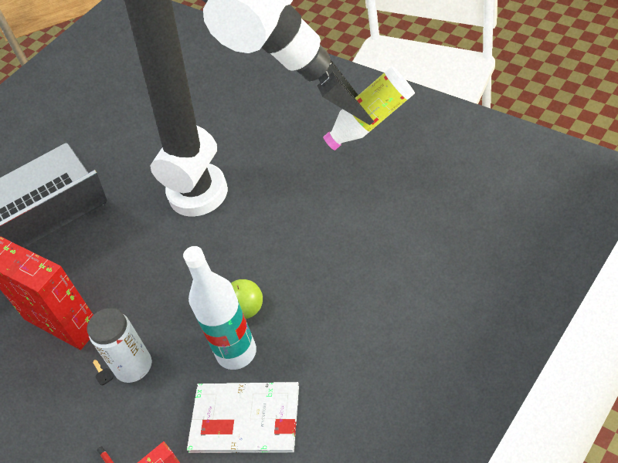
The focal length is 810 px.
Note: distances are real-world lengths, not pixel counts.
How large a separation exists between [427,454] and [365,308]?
304 mm

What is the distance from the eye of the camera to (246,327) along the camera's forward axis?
141.7 cm

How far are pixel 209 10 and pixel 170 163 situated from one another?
513 mm

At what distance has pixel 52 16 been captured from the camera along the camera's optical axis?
2.664 metres

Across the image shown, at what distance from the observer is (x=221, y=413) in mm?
1404

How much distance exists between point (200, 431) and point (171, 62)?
2.097 feet

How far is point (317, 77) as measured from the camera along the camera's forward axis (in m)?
1.233

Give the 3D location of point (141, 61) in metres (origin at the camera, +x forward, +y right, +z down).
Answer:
(1.414, -0.291, -0.296)

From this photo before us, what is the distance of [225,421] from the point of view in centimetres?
139.2

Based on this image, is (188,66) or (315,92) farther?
(188,66)

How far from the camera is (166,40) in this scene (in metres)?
1.369

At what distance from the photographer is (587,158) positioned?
1.645 meters

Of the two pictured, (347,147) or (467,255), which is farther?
(347,147)

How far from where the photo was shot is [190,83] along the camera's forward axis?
198.3 cm

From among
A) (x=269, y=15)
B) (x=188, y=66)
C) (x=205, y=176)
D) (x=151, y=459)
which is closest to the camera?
(x=269, y=15)

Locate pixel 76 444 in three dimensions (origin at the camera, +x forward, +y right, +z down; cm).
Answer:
(142.3, -40.6, 37.3)

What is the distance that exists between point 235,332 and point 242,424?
0.156 metres
